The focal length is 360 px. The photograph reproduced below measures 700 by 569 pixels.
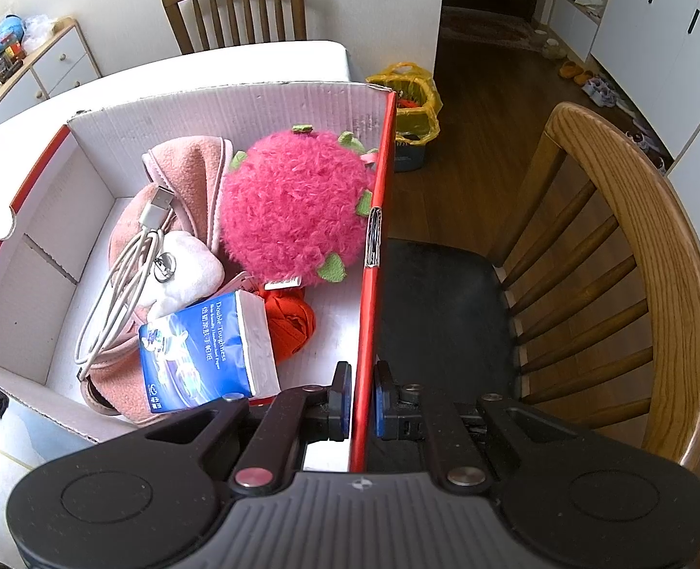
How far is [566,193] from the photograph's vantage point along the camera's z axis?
1.173 m

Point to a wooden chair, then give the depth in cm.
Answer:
(631, 262), 29.0 cm

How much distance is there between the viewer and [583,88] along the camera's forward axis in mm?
1547

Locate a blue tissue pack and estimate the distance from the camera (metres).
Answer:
[200,349], 0.161 metres

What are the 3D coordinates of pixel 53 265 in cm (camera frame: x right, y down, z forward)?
(-25.4, -1.6, 23.2)

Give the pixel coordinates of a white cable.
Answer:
[118,276]

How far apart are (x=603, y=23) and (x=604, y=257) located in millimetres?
1607

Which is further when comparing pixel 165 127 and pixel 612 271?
pixel 612 271

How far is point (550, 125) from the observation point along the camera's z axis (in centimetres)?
35.7

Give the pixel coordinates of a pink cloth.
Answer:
(186, 165)

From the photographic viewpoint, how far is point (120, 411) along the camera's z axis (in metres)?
0.177

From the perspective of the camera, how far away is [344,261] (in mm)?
188

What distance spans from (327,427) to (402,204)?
3.749 ft

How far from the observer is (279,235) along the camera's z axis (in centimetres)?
17.0

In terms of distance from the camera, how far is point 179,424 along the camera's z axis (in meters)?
0.070

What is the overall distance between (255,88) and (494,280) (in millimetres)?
529

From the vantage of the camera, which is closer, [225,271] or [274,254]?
[274,254]

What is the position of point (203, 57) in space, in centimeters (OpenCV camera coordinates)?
(-22.0, -33.5, 42.9)

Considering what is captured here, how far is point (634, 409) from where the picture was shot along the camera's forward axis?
241 millimetres

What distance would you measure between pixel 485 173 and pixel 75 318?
1.306m

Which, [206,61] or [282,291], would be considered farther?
[206,61]

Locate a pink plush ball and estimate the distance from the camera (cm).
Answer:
(292,213), 16.6 cm
